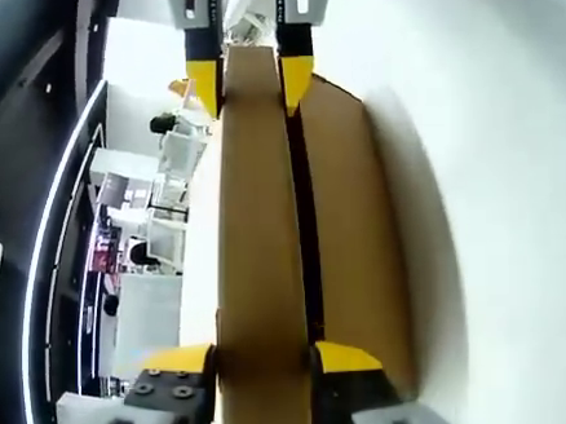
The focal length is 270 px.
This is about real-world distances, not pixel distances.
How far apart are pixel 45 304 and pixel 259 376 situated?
5.48 metres

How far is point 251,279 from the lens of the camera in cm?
12.4

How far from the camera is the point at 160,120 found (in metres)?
3.19

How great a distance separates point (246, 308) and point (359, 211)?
0.404 ft

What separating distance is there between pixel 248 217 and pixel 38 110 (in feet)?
14.13

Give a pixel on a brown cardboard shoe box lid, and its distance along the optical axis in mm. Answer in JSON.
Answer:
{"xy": [257, 235], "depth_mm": 134}

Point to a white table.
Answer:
(521, 198)

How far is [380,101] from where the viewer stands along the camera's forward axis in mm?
257

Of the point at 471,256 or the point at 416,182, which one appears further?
the point at 416,182

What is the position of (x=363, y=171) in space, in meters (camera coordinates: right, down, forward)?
(0.071, -0.036, 0.227)

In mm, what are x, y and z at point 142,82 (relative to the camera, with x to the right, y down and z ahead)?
(-2932, -2877, 4801)

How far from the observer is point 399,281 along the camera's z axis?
19.9 centimetres

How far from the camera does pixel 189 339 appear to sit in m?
0.74

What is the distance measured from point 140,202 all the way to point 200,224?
3.14m

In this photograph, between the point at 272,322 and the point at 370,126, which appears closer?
the point at 272,322

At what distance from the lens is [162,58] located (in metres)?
4.45

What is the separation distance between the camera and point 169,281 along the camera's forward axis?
1.01m

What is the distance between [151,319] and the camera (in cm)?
92.9

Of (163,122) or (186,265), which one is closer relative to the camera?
(186,265)
